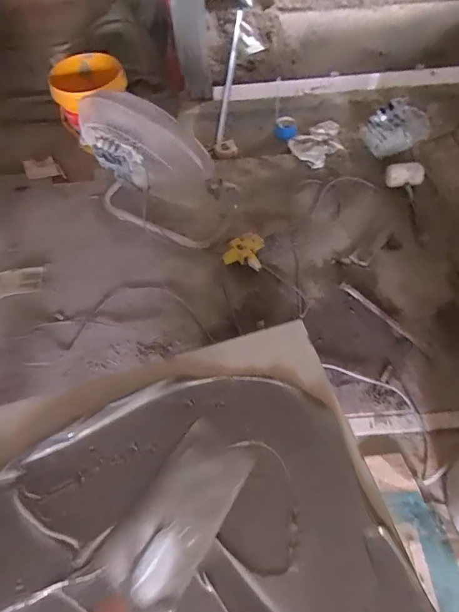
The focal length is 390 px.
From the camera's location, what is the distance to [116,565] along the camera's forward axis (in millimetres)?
387

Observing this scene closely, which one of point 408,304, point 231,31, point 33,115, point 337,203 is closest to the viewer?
point 408,304

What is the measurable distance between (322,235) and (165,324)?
0.531 m

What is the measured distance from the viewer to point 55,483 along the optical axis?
1.662ft

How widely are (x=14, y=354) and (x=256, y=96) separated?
1.241 metres

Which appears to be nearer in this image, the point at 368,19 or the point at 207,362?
the point at 207,362

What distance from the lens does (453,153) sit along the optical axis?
143.2cm

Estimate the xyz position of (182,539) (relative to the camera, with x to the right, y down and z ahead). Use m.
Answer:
(-0.049, 0.245, 0.409)

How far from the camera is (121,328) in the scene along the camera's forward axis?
1.018m

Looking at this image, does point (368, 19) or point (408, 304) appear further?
point (368, 19)

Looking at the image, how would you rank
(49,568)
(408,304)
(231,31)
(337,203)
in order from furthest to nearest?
(231,31) > (337,203) > (408,304) > (49,568)

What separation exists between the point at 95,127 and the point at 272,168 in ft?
2.038

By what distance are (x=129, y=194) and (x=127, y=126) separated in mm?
374

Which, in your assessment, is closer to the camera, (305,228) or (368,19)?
(305,228)

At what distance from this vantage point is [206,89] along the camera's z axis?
1.522 m

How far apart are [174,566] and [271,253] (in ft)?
2.791

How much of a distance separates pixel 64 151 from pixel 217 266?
2.357 feet

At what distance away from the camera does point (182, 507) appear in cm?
41.9

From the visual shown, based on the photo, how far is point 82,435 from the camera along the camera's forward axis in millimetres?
537

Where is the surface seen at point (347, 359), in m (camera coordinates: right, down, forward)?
(0.292, 0.133, 0.965)

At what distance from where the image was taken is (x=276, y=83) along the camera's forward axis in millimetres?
1474

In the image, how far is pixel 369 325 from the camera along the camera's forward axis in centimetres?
100.9

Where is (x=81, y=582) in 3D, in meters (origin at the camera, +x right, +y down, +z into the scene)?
(-0.173, 0.322, 0.454)
